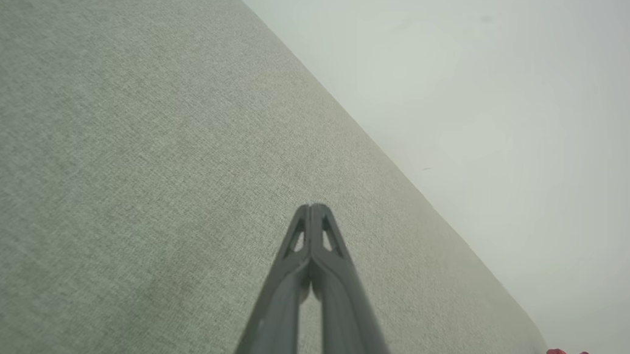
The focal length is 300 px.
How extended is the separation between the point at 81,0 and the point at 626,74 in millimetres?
787

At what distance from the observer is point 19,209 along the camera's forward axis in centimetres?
11.7

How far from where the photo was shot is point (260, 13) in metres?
0.582

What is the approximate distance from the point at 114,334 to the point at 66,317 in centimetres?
2.0

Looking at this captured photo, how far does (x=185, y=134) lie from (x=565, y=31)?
641 millimetres

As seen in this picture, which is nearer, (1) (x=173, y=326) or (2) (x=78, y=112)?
(1) (x=173, y=326)

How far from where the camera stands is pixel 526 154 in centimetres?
62.0

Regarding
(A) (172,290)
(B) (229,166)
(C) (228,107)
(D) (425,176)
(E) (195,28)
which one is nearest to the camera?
(A) (172,290)

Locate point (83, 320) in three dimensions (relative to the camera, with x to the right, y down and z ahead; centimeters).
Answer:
(-9.8, 6.0, 11.2)

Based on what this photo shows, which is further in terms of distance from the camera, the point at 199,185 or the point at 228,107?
the point at 228,107

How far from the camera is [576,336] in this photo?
0.842 m

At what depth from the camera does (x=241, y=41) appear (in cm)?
32.9

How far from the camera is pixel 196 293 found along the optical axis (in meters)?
0.146

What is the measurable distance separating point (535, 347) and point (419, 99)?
491 mm

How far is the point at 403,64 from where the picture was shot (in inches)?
22.95

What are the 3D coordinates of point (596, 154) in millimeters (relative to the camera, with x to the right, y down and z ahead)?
(574, -48, 592)

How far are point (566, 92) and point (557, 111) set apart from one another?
0.122ft

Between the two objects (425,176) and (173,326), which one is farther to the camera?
(425,176)

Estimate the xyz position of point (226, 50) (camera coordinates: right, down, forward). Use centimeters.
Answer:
(-8.5, -12.1, 28.9)

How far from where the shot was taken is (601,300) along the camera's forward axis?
762mm

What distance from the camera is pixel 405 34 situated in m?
0.559

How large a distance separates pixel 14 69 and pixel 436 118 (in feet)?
2.057

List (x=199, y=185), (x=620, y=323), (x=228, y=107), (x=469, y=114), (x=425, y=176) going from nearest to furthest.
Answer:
(x=199, y=185) < (x=228, y=107) < (x=469, y=114) < (x=425, y=176) < (x=620, y=323)
